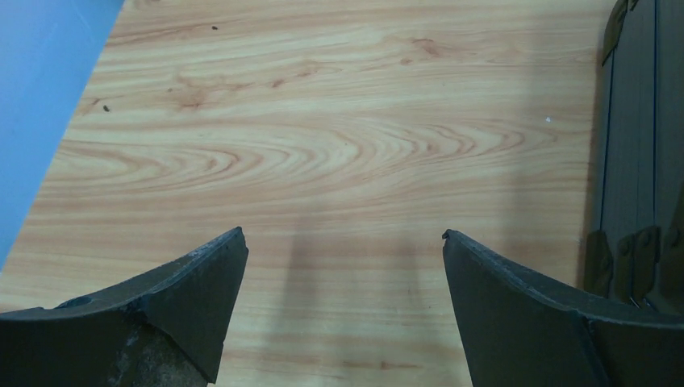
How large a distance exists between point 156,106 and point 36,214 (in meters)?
0.12

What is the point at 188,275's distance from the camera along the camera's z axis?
0.306ft

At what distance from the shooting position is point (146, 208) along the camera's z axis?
9.31 inches

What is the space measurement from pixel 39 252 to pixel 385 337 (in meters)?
0.24

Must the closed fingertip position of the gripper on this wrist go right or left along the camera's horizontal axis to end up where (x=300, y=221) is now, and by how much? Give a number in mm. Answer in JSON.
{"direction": "left", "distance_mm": 28}

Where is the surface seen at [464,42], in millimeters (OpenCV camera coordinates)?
(83, -111, 249)

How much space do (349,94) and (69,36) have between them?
0.27 m

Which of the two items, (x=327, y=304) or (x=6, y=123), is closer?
(x=327, y=304)

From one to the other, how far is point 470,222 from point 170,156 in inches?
8.28

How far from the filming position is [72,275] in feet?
0.74

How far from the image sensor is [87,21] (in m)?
0.33

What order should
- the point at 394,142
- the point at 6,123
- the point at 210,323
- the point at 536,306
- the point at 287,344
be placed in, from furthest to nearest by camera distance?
the point at 6,123
the point at 394,142
the point at 287,344
the point at 210,323
the point at 536,306

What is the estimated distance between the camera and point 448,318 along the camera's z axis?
0.583 feet

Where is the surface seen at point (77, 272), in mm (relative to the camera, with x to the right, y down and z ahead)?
(-177, 49, 225)

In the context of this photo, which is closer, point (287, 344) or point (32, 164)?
point (287, 344)

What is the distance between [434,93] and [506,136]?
2.19 inches

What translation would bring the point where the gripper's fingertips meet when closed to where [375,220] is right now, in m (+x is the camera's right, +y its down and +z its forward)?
(0.017, -0.004, 0.056)

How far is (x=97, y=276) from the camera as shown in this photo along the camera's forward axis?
22.2cm

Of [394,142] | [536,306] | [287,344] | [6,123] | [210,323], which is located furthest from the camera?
[6,123]

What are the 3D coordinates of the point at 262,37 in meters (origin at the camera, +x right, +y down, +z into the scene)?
(-0.071, -0.132, 0.287)

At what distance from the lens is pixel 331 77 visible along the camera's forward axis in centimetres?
25.6

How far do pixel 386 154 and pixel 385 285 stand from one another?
0.269 feet

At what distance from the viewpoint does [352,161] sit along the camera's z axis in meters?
0.22

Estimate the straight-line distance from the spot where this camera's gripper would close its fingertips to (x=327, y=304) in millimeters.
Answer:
59

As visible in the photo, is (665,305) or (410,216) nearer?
(665,305)

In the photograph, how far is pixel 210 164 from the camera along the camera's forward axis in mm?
243

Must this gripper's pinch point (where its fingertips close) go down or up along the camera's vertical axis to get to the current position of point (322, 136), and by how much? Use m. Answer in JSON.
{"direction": "up", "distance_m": 0.058}
